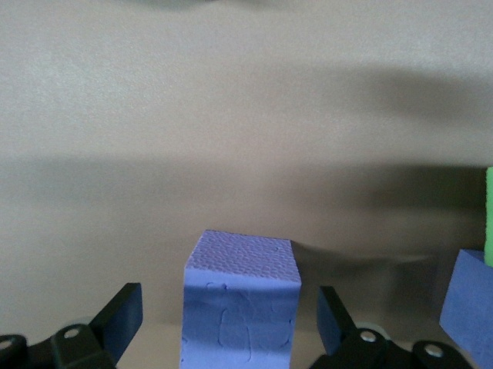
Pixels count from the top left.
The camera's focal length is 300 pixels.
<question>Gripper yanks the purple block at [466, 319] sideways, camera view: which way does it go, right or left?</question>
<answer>Left</answer>
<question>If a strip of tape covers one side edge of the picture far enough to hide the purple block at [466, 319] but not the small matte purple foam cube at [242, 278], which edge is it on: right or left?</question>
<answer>Right</answer>
